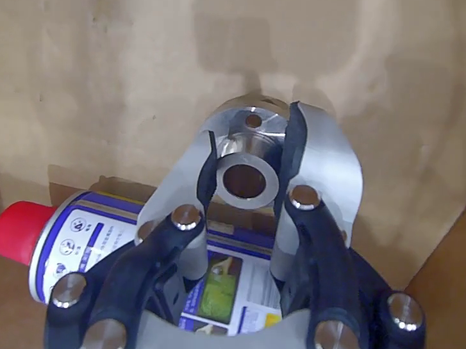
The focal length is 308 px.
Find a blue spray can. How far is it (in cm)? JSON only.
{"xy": [91, 229], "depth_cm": 14.3}
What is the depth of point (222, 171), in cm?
12.7
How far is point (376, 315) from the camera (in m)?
0.068
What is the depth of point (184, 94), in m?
0.154
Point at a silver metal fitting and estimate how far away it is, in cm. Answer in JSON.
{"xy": [245, 179], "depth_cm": 13.2}
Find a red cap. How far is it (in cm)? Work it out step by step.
Position in the image: (19, 232)
Endpoints: (5, 257), (32, 202)
Apparent span = √((32 − 5)² + (257 − 202)²) = 61 px
Physical span ≈ 3.1 cm
Distance = focal length × physical span / apparent span = 308 × 3.1 / 61 = 15.7 cm
